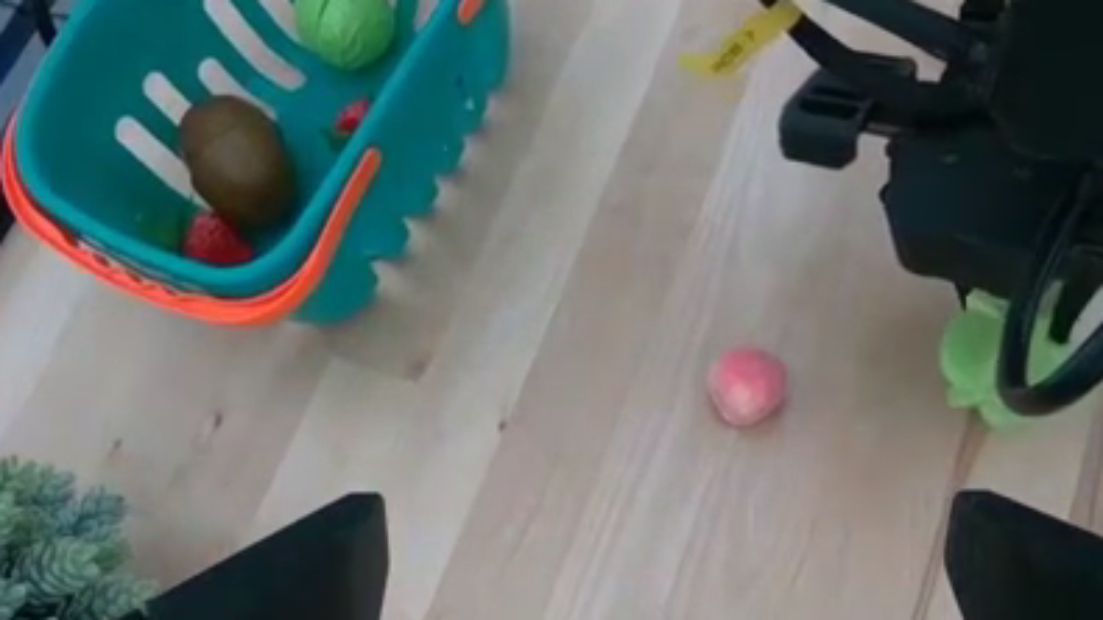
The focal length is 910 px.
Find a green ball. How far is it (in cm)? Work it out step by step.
Pixel: (342, 1)
Endpoints: (297, 18), (392, 18)
Size in pixels = 392 - 297 = 95 px
Real size ~ 4.7 cm
Distance from the camera = focal length * real size / size in pixels = 910 * 4.7 / 95 = 45.0 cm
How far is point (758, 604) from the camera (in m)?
0.369
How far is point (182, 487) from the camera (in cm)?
41.8
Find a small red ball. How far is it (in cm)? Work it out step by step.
Pixel: (749, 372)
Endpoints: (710, 388), (786, 388)
Size in pixels = 786 - 710 = 76 px
Real size ~ 3.1 cm
Distance from the camera = focal length * real size / size in pixels = 910 * 3.1 / 76 = 37.1 cm
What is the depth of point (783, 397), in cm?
39.4
